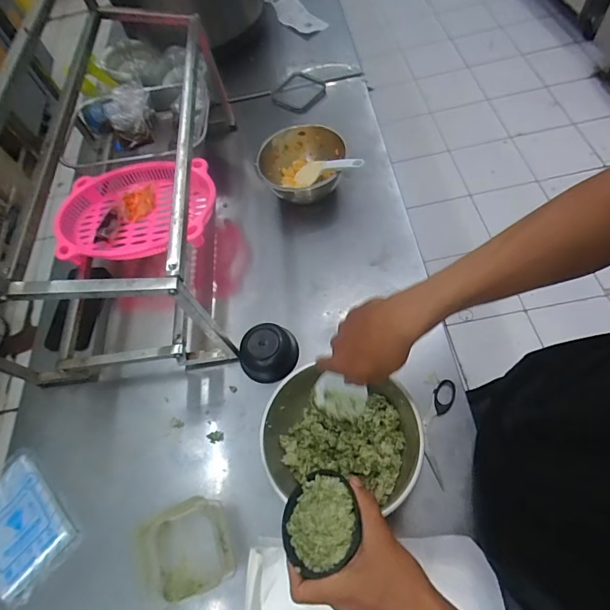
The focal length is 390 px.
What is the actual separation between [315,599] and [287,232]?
0.551 metres

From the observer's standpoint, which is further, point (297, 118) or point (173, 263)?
point (297, 118)

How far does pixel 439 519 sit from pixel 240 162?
87.1 centimetres

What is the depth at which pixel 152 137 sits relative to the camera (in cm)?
85.0

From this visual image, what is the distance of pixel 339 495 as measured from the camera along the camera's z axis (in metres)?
0.387

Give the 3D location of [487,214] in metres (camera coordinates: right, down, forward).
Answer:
(0.796, -0.397, 1.723)

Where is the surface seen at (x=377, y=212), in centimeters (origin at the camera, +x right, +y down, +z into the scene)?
(13.5, -17.2, 73.3)

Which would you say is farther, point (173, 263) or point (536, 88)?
point (536, 88)

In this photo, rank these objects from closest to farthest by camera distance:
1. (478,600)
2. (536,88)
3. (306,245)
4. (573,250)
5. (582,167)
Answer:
(573,250) → (478,600) → (306,245) → (582,167) → (536,88)

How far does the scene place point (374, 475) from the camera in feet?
1.570

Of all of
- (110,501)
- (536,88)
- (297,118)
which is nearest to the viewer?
(110,501)

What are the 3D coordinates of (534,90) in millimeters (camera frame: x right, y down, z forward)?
(1138, -1059, 1951)

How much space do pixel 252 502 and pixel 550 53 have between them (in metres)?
2.489

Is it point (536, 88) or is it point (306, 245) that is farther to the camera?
point (536, 88)

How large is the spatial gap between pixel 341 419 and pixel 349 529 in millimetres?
169

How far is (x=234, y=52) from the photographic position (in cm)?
101.8

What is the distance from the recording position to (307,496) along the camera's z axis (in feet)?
1.379

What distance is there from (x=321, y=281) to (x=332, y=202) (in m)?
0.179

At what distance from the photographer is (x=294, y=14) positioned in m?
1.105

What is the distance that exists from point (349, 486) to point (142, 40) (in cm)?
109.2

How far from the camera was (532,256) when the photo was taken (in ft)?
1.120

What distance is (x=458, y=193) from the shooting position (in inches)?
70.27

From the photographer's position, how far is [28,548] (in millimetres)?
517
